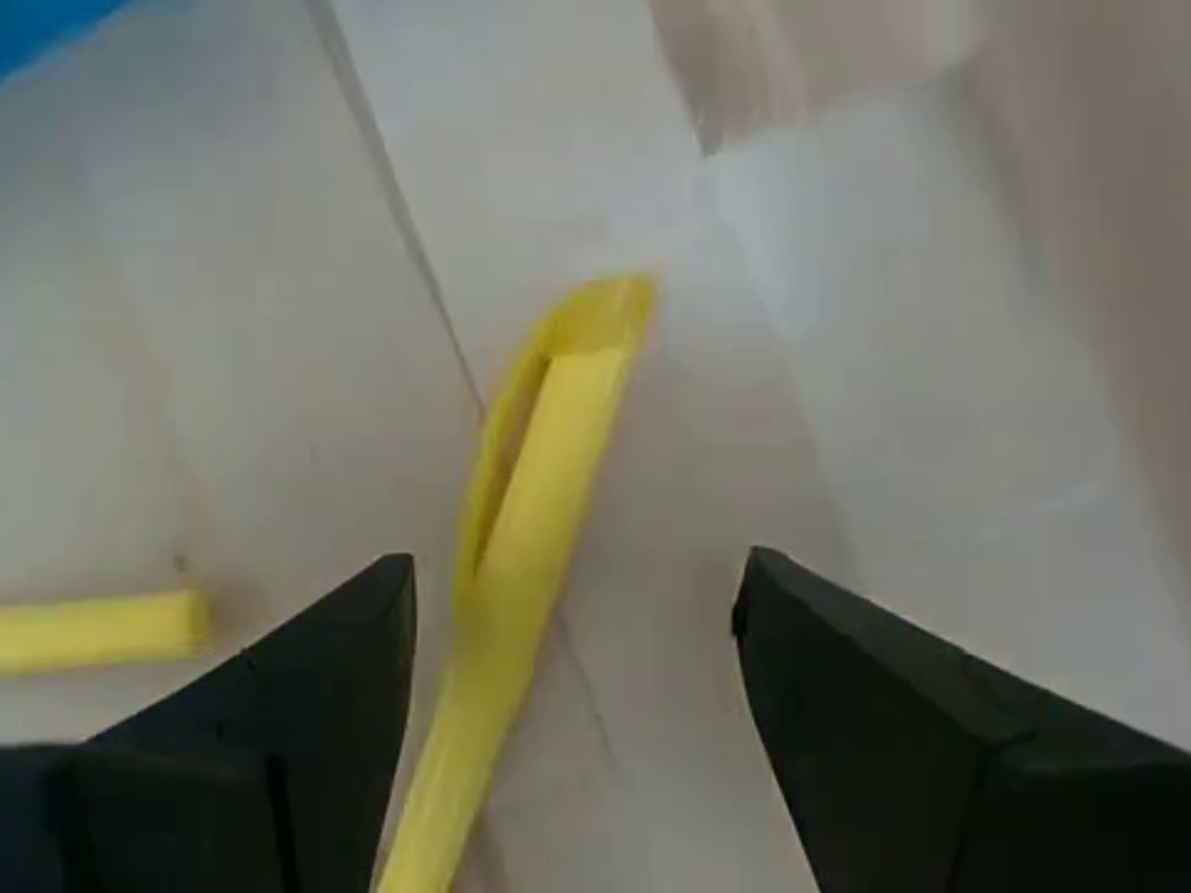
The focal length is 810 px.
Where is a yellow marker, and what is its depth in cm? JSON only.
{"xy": [529, 492], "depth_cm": 10.8}
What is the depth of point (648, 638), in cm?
11.5
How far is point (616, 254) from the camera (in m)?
0.115
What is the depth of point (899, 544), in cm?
11.4
